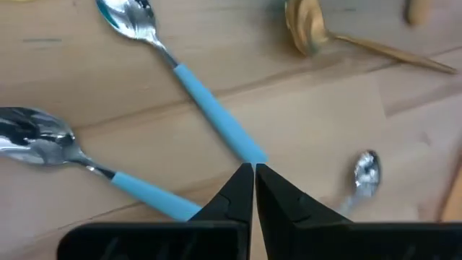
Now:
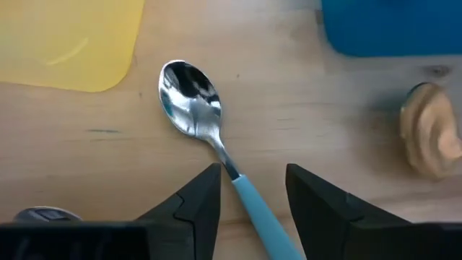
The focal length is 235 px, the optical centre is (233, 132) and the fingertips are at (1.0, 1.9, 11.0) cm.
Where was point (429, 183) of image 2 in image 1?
[308, 60]
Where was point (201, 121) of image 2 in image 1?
[138, 23]
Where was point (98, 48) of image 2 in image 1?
out of view
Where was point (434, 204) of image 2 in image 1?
[312, 74]
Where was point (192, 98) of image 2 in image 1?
[126, 1]
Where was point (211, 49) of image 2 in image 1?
out of view
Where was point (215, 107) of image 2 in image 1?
[147, 9]
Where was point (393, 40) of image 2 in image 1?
out of view
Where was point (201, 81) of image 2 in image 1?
out of view
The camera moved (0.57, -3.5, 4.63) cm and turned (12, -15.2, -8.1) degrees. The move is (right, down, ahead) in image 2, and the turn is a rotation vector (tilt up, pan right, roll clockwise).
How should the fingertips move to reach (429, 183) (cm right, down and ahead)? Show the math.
Match in image 1: (308, 60)
Lens distortion: small
With the camera's turn undone = (308, 60) rotated by (-12, 15.2, 8.1) degrees = (388, 122)
Disparity in y = 122 - 183 = -61 px
Pixels from centre = 122 - 132 = -10 px
Depth = (focal length × move down - pixels from centre × move ahead) / disparity = (235 × (-3.5) - (-10) × 4.63) / (-61) = (-822.5 - (-46.3)) / (-61) = -776.2 / (-61) = 12.7 cm
Right of the camera ≈ 10.8 cm
Down from the camera ≈ 2.8 cm
Offset = (right, down, depth) - fingertips = (10.8, 2.8, 12.7) - (1.0, 1.9, 11.0) = (9.8, 0.9, 1.7) cm
Would closing now pinch that exact spot? no
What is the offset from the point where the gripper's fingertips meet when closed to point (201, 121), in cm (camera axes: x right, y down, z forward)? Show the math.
Match in image 1: (138, 23)
Lens distortion: small
With the camera's turn undone = (138, 23) rotated by (-12, 15.2, 8.1) degrees = (220, 76)
Disparity in y = 76 - 121 = -45 px
Pixels from centre = 76 - 132 = -56 px
Depth = (focal length × move down - pixels from centre × move ahead) / disparity = (235 × (-3.5) - (-56) × 4.63) / (-45) = (-822.5 - (-259.28)) / (-45) = -563.22 / (-45) = 12.5 cm
Right of the camera = (x - centre x) × depth / focal length = (201 - 233) × 12.5 / 235 = -1.7 cm
Down from the camera = (y - centre y) × depth / focal length = (121 - 132) × 12.5 / 235 = -0.6 cm
Offset = (right, down, depth) - fingertips = (-1.7, -0.6, 12.5) - (1.0, 1.9, 11.0) = (-2.7, -2.5, 1.5) cm
Would closing now pinch that exact spot? no
